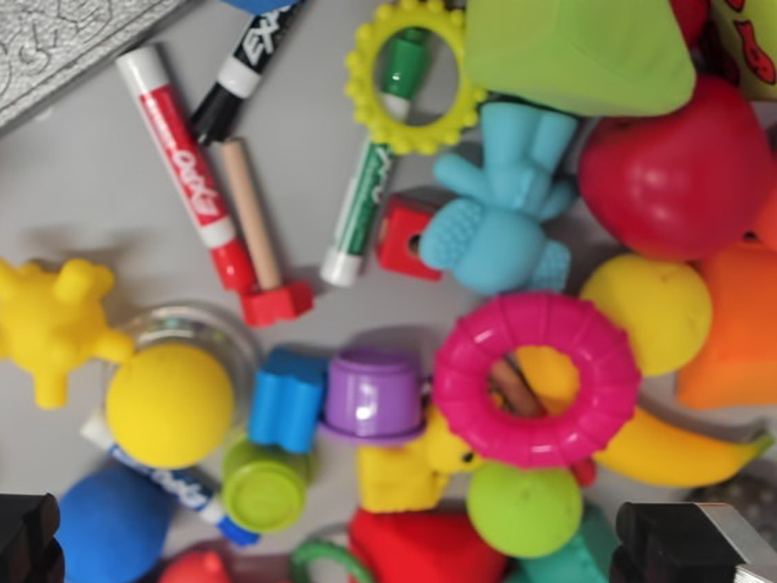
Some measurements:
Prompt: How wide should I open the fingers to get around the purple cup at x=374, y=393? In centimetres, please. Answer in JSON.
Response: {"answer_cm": 4.7}

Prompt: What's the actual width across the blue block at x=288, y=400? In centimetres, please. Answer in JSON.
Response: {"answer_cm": 3.6}

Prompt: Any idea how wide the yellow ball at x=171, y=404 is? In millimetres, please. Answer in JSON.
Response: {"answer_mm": 61}

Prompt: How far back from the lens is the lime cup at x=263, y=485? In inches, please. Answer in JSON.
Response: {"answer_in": 14.8}

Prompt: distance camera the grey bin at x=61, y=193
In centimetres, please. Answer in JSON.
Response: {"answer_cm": 34.9}

